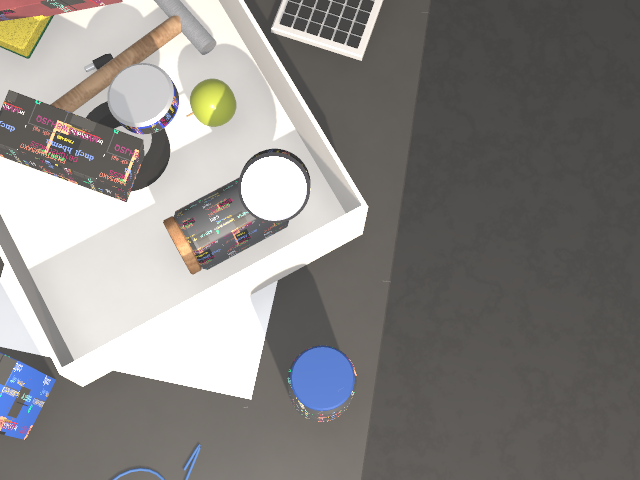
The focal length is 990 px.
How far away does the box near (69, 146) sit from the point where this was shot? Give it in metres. About 1.14 m.
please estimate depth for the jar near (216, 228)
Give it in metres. About 1.19 m.
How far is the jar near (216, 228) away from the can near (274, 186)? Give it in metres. About 0.09 m.
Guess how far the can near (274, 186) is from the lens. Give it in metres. About 1.15 m.
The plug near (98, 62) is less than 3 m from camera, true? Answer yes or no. Yes.
